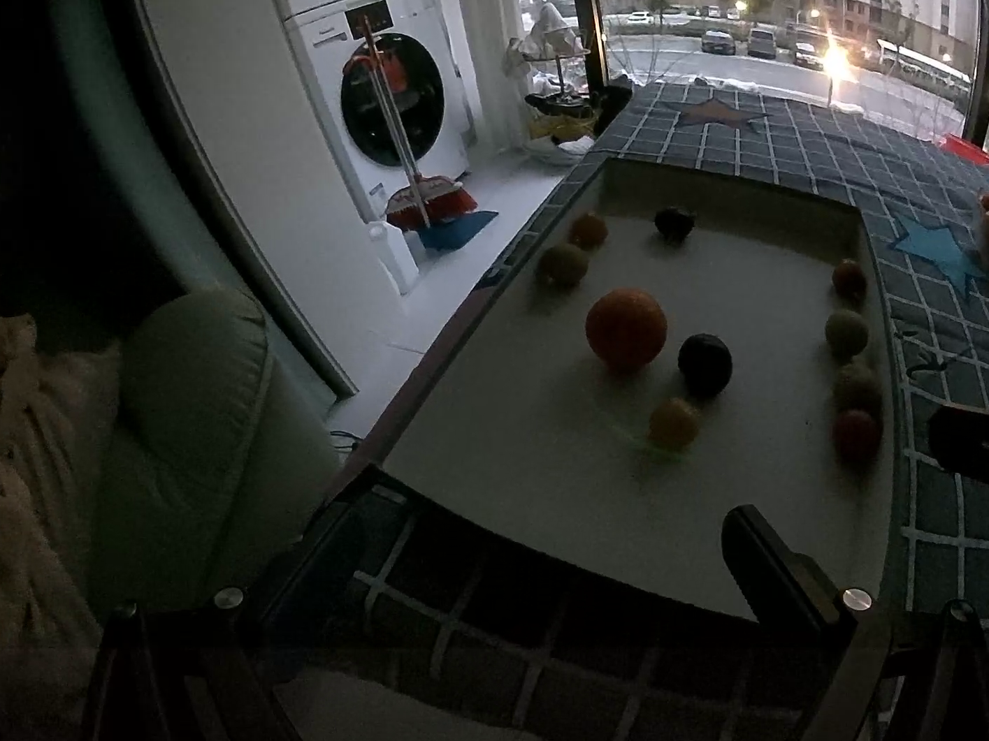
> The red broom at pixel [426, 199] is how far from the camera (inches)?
Estimated at 45.8 inches.
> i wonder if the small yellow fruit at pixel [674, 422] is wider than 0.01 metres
Yes
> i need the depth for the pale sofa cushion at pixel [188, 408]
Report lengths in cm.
The pale sofa cushion at pixel [188, 408] sits about 38.2 centimetres away.
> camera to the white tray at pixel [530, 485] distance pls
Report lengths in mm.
Roughly 184 millimetres from the viewpoint.
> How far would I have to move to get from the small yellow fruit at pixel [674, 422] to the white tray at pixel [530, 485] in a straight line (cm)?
roughly 6.7 centimetres
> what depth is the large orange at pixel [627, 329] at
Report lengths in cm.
Approximately 19.4 centimetres.
